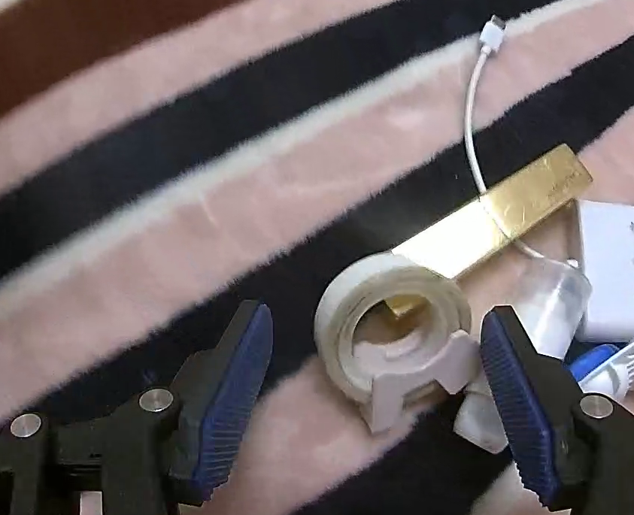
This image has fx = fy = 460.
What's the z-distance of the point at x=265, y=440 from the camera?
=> 0.128 metres from the camera.
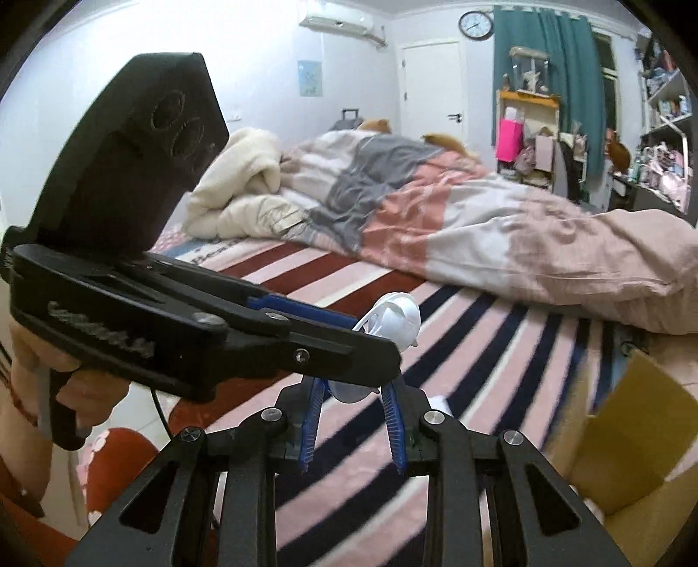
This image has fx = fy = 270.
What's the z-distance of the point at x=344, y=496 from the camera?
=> 0.210 metres from the camera.
